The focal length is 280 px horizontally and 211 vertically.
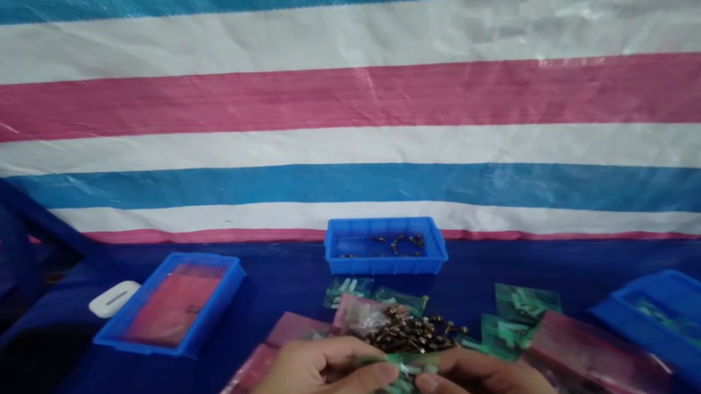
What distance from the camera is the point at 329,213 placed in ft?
1.349

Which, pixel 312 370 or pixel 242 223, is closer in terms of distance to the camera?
pixel 312 370

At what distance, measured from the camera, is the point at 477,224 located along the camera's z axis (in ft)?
1.368

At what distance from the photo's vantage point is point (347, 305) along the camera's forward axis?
0.978 ft

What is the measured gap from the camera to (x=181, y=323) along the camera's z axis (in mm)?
267

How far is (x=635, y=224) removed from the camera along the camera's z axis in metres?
0.395

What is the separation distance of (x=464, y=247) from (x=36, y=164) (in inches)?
23.94

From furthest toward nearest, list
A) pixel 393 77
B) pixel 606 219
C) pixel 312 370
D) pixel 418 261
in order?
pixel 606 219 > pixel 418 261 > pixel 393 77 > pixel 312 370

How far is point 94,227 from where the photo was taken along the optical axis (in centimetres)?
40.7

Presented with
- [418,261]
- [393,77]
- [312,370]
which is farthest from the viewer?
[418,261]

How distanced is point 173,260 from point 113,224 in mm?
160

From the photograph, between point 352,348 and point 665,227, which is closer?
point 352,348

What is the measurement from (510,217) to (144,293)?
48.6 centimetres

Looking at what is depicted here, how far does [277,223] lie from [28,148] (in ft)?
1.048

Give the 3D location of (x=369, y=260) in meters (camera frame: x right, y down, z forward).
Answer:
(0.023, 0.105, 0.339)

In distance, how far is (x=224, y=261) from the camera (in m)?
0.340

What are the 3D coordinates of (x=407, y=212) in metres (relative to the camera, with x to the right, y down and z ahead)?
(0.083, 0.031, 0.418)

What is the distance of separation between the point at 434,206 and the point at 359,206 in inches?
4.23

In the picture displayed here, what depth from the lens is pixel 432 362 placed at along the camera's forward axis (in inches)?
7.82

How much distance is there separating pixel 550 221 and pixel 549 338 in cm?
20.0

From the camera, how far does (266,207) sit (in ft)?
1.330

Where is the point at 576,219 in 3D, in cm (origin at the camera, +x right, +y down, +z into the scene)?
(29.8, 4.2, 39.3)

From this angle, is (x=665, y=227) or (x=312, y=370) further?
(x=665, y=227)
